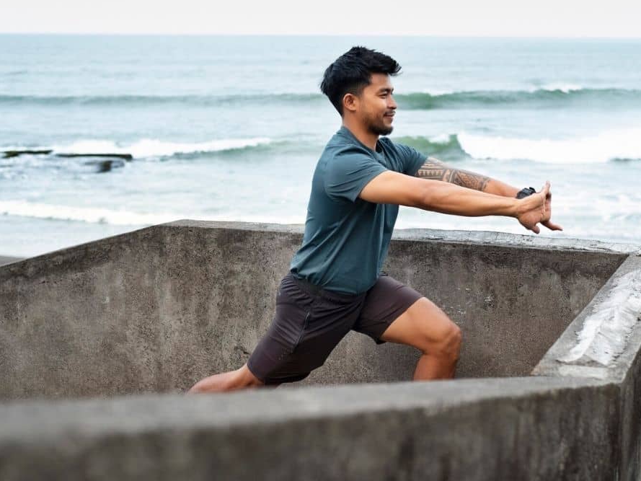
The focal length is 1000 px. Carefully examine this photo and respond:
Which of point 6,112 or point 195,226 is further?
point 6,112

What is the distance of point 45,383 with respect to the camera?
4.75 metres

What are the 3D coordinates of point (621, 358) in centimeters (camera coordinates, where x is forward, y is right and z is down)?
(263, 81, 31)

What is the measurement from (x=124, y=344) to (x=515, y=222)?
11.9 m

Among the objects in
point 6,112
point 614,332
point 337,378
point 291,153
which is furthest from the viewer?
point 6,112

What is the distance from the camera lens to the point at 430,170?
420 centimetres

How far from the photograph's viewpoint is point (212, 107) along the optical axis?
37096 millimetres

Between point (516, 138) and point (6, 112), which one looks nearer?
point (516, 138)

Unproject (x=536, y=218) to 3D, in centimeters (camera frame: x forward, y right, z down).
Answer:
(362, 79, -8)

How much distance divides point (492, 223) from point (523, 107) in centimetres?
2078

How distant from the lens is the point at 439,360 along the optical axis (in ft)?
12.5

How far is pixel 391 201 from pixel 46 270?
1951 mm

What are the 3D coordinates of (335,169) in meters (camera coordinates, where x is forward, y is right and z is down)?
(3.58, 0.05, -0.25)

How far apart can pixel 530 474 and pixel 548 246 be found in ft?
7.14

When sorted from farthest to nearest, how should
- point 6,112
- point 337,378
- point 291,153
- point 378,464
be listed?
1. point 6,112
2. point 291,153
3. point 337,378
4. point 378,464

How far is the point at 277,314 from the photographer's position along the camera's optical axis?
3927 mm

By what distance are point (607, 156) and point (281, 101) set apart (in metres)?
15.2

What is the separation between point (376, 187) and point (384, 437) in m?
1.76

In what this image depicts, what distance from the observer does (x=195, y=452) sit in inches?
59.0

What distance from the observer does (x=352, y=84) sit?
3.78 meters

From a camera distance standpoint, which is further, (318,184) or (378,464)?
(318,184)

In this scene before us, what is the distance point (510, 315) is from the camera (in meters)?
4.35

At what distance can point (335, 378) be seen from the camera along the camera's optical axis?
4682mm
